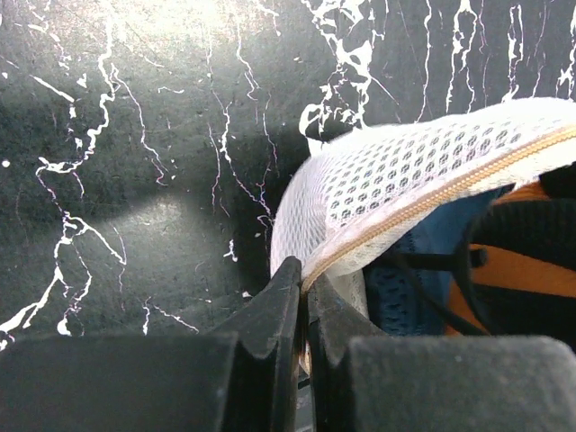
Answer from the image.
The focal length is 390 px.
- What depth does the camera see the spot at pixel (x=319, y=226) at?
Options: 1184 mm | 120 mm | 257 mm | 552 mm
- 120 mm
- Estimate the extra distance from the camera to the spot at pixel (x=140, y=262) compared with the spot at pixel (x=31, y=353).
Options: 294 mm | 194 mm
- 194 mm
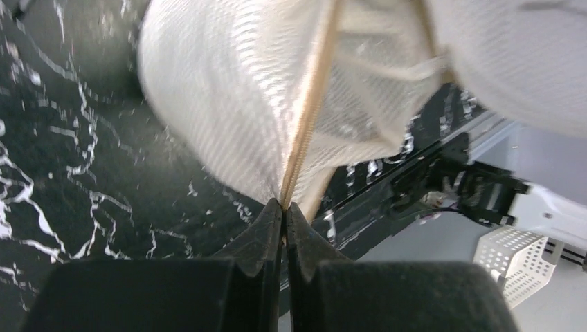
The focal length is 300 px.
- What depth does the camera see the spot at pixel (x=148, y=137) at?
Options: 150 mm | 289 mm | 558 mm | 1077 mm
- 289 mm
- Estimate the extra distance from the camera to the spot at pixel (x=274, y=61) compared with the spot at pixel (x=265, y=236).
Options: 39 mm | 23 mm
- 39 mm
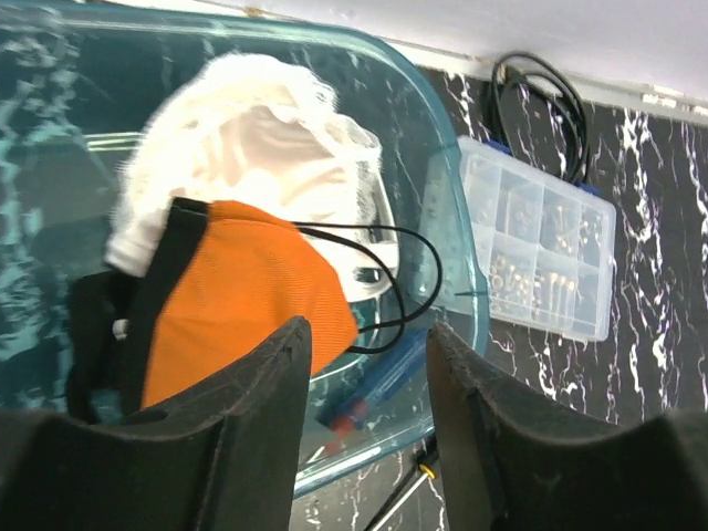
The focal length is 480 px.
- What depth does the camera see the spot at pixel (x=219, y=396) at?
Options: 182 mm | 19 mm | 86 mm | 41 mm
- 86 mm
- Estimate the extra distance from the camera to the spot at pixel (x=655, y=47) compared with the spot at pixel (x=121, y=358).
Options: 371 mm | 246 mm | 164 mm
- 246 mm
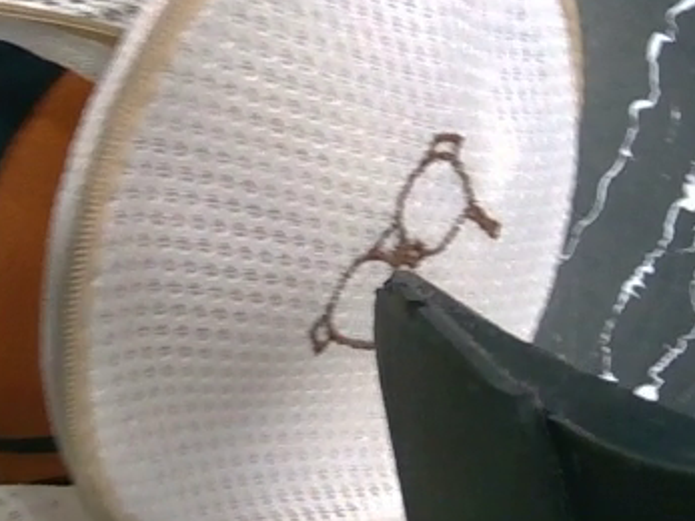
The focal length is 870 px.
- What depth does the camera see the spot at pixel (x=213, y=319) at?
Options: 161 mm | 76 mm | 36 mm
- 161 mm
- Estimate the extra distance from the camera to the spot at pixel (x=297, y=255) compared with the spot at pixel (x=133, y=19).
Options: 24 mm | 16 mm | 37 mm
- 37 mm
